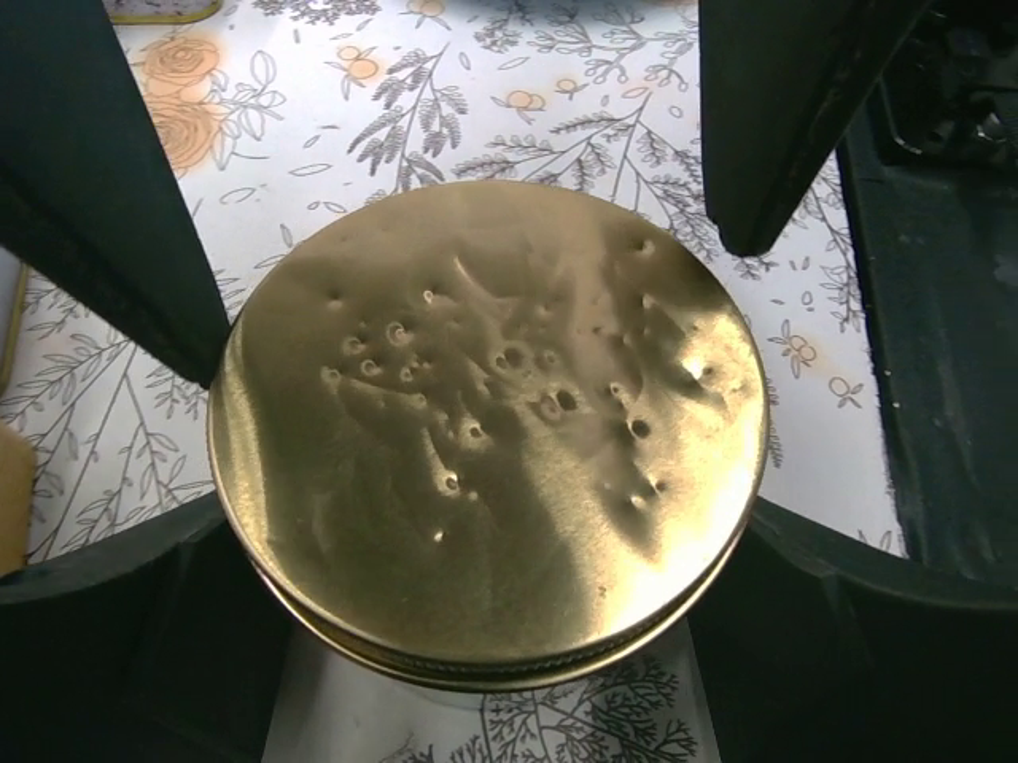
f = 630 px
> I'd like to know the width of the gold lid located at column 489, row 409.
3.0 inches
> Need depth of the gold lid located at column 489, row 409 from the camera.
3.4 inches
